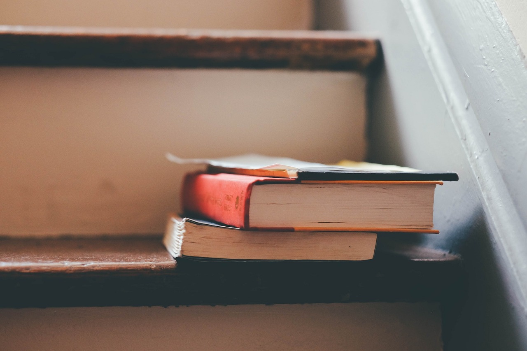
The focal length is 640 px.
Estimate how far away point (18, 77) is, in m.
0.647
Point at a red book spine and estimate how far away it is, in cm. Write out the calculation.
Location: (219, 196)
Edge pixels: (182, 190), (248, 202)
Size in pixels = √((248 − 182)² + (202 − 190)²) = 67 px
Physical size ≈ 5.4 cm
Depth = focal length × physical size ÷ size in pixels = 640 × 5.4 ÷ 67 = 51.6 cm
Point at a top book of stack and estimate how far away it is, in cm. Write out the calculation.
Location: (312, 168)
Edge pixels: (166, 156), (457, 177)
Size in pixels = √((457 − 166)² + (177 − 156)²) = 292 px
Physical size ≈ 22.0 cm
Depth = focal length × physical size ÷ size in pixels = 640 × 22.0 ÷ 292 = 48.2 cm
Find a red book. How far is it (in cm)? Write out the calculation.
Location: (310, 202)
Edge pixels: (184, 198), (432, 208)
Size in pixels = √((432 − 184)² + (208 − 198)²) = 248 px
Physical size ≈ 18.8 cm
Depth = focal length × physical size ÷ size in pixels = 640 × 18.8 ÷ 248 = 48.5 cm
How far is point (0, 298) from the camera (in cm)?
47.0
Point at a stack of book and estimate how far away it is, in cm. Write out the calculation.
Location: (297, 210)
Edge pixels: (170, 216), (457, 178)
Size in pixels = √((457 − 170)² + (216 − 178)²) = 290 px
Physical size ≈ 21.9 cm
Depth = focal length × physical size ÷ size in pixels = 640 × 21.9 ÷ 290 = 48.3 cm
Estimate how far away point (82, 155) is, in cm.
65.6
